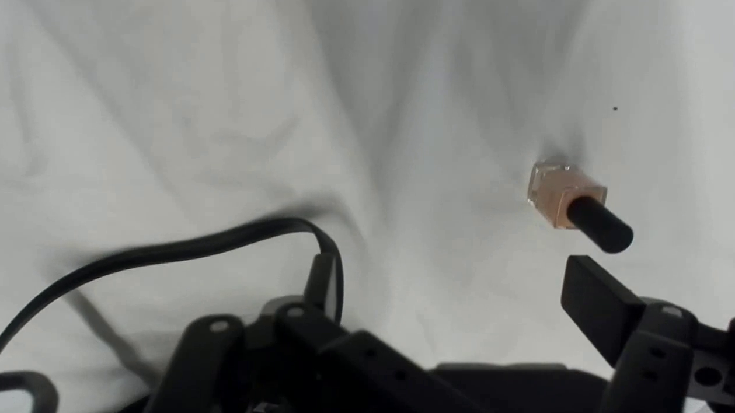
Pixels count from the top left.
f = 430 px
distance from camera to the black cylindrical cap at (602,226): 0.212 m.
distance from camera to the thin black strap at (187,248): 0.297 m.
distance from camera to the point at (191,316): 0.323 m.
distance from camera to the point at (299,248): 0.302 m.
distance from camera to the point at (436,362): 0.350 m.
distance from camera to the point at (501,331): 0.339 m.
